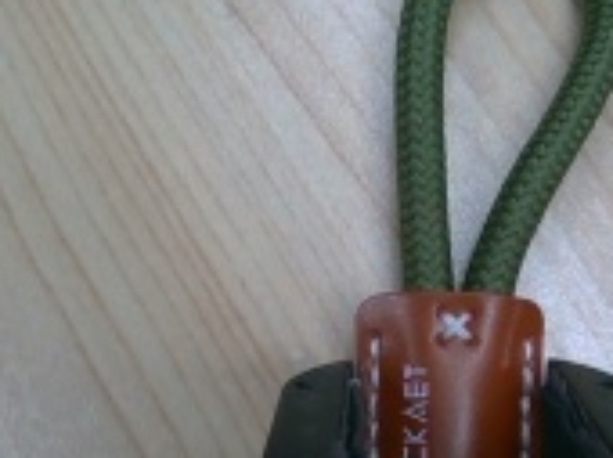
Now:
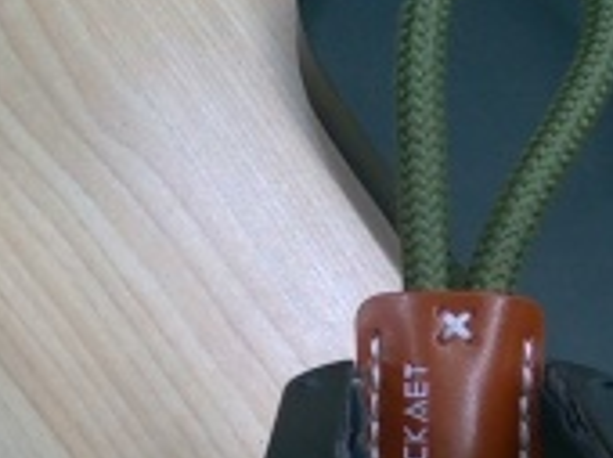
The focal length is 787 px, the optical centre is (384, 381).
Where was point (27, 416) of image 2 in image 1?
[281, 113]
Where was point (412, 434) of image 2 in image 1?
moved
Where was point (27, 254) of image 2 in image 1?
out of view
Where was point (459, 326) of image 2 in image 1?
moved
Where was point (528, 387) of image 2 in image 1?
on the gripper
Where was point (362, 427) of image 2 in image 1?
on the gripper
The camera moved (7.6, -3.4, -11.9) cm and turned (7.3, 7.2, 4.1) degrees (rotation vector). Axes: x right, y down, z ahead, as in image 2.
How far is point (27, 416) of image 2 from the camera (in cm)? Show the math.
Match in image 1: (281, 113)
Lens distortion: small
Corrected for the turn = (281, 113) rotated by (-7.3, -7.2, -4.1) degrees = (168, 227)
Shift in y = 227 - 416 = -189 px
Pixels from centre = 227 - 381 = -154 px
Depth = (focal length · move down - pixels from centre · move ahead) / shift = (787 · (-3.4) - (-154) · (-11.9)) / (-189) = (-2675.8 - 1832.6) / (-189) = -4508.4 / (-189) = 23.9 cm
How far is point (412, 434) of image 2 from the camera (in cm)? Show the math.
Match in image 1: it moved, so can't triangulate
Depth by eye ≈ 9.3 cm
